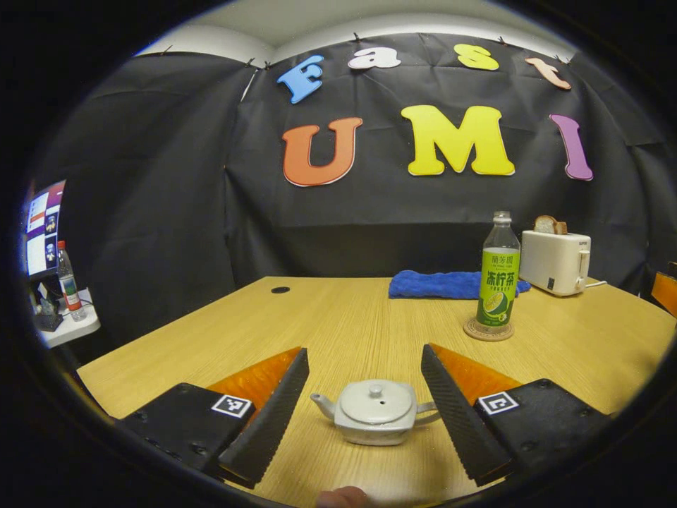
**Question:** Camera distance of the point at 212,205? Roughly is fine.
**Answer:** That's 80 cm.

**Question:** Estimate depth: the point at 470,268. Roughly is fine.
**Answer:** 60 cm, roughly.

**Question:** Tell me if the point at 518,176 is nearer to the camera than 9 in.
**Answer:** No

